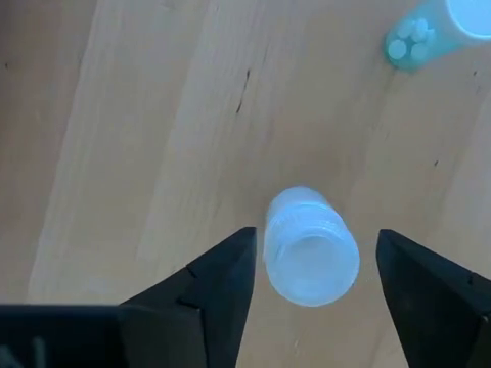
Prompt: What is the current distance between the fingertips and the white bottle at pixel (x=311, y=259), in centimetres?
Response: Close to 0.6 centimetres.

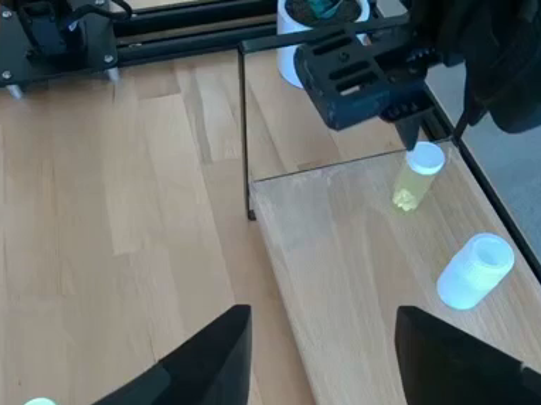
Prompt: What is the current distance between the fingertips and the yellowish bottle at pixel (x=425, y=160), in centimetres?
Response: Close to 26.2 centimetres.

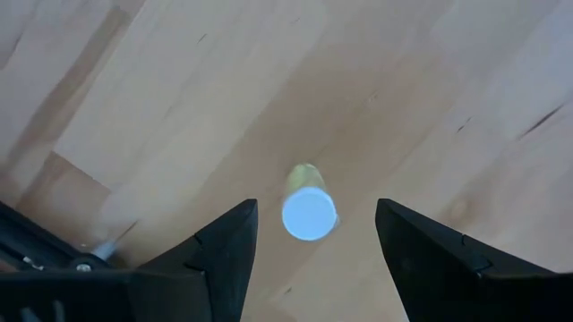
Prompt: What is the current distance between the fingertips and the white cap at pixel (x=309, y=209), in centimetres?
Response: Close to 3.5 centimetres.

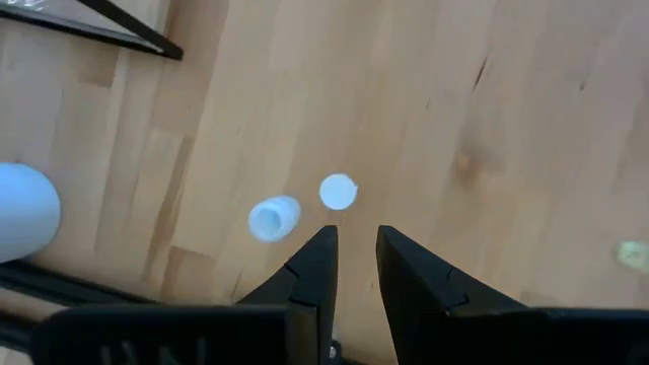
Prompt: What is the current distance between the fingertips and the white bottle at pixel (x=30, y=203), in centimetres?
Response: Close to 34.3 centimetres.

